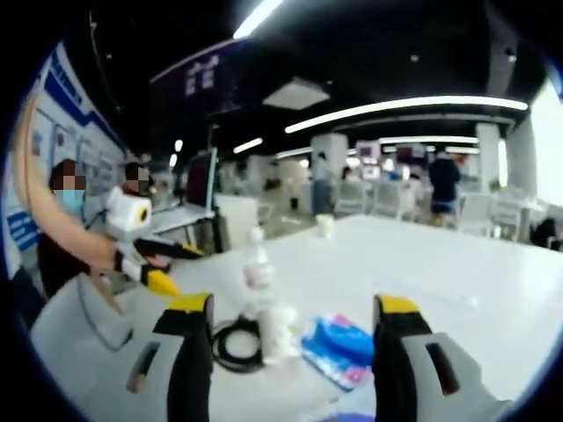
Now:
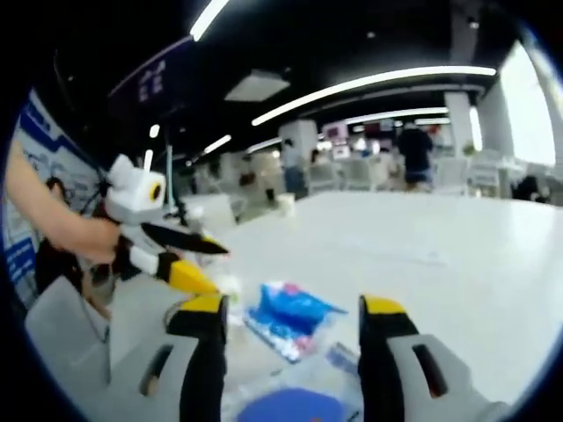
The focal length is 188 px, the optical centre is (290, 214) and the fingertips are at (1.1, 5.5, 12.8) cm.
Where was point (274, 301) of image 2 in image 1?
[328, 334]
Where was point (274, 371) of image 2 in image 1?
[332, 399]
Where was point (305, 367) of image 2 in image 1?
[359, 395]
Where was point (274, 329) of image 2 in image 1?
[328, 360]
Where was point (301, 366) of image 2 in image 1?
[355, 393]
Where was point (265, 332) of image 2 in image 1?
[320, 363]
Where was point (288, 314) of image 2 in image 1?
[341, 346]
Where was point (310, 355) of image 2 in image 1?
[363, 384]
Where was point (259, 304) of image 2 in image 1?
[314, 335]
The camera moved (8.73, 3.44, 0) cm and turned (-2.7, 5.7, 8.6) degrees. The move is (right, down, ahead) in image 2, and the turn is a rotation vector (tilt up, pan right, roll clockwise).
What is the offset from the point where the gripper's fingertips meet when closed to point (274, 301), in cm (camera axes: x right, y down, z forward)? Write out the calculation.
Same point in image 1: (328, 334)
Lens distortion: too large to triangulate
Depth ≈ 25.9 cm
Right of the camera ≈ -2.5 cm
Down from the camera ≈ 13.1 cm
Offset = (right, down, depth) − fingertips = (-2.5, 13.1, 25.9) − (1.1, 5.5, 12.8) = (-3.6, 7.6, 13.1) cm
Between the fingers? no
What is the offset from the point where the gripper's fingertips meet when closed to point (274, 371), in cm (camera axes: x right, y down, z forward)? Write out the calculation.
Same point in image 1: (332, 399)
Lens distortion: too large to triangulate
Depth ≈ 16.5 cm
Right of the camera ≈ -1.9 cm
Down from the camera ≈ 18.8 cm
Offset = (right, down, depth) − fingertips = (-1.9, 18.8, 16.5) − (1.1, 5.5, 12.8) = (-3.0, 13.3, 3.7) cm
Between the fingers? no
